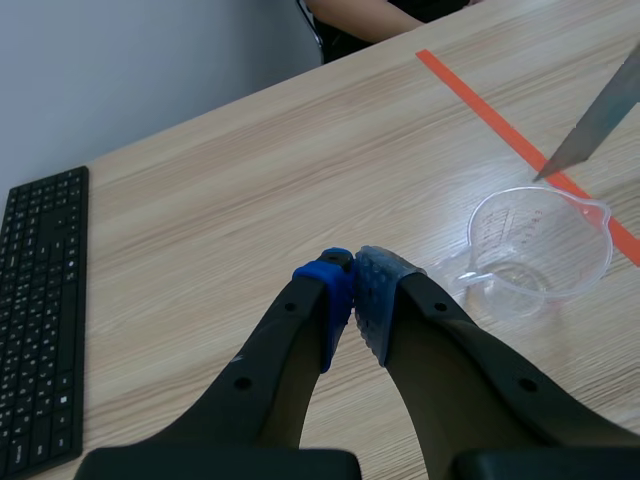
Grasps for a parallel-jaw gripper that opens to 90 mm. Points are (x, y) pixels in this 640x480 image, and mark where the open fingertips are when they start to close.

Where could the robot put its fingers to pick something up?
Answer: [[443, 238], [500, 262]]

